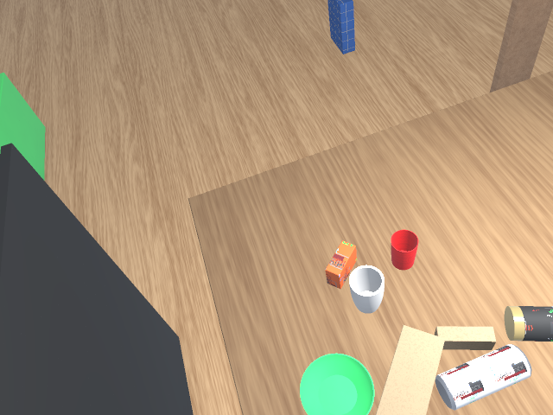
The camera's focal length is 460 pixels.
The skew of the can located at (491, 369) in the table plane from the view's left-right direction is 20°.
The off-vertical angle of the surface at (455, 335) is 89°.
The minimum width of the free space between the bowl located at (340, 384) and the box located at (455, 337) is 12.2 centimeters.
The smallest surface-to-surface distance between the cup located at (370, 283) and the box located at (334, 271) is 2.6 centimeters.
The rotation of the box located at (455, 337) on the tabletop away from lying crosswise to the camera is 4°.
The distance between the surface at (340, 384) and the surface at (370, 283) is 18.0 centimeters.
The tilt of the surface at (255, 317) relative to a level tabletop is 0°.
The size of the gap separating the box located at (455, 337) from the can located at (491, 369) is 0.9 centimeters.
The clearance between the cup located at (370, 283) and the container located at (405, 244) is 5.8 centimeters.
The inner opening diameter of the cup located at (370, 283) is 4.9 centimeters.
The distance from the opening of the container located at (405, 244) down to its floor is 6.5 centimeters.
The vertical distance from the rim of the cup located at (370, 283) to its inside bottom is 7.6 centimeters.
